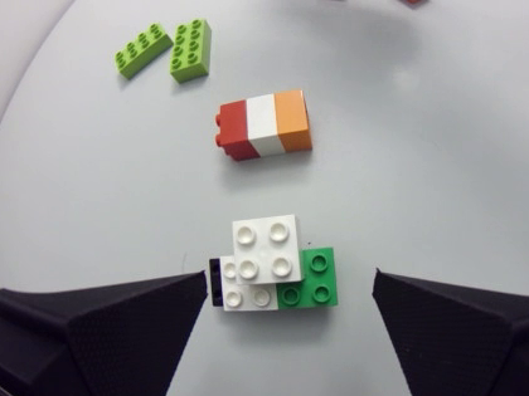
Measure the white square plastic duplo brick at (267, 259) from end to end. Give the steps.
Actual span ≈ 3.1 cm
Opposite edges: (263, 217), (270, 282)
Span in the image = √((270 - 263)² + (282 - 217)²) = 65 px
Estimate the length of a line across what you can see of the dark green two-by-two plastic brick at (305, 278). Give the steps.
Actual span ≈ 3.0 cm
Opposite edges: (303, 250), (308, 307)
Span in the image = √((308 - 303)² + (307 - 250)²) = 57 px
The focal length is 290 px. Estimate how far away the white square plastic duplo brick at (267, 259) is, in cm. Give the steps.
Distance from the camera = focal length × actual span / span in the image = 290 × 3.1 / 65 = 13.8 cm
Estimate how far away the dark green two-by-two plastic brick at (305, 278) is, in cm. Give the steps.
Distance from the camera = focal length × actual span / span in the image = 290 × 3.0 / 57 = 15.3 cm
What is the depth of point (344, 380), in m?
0.163
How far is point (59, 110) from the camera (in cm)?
27.4
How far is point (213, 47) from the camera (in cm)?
23.8
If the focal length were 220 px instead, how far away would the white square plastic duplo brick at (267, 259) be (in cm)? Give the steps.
Distance from the camera = focal length × actual span / span in the image = 220 × 3.1 / 65 = 10.5 cm
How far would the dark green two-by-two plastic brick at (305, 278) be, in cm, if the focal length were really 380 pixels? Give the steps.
Distance from the camera = focal length × actual span / span in the image = 380 × 3.0 / 57 = 20.0 cm
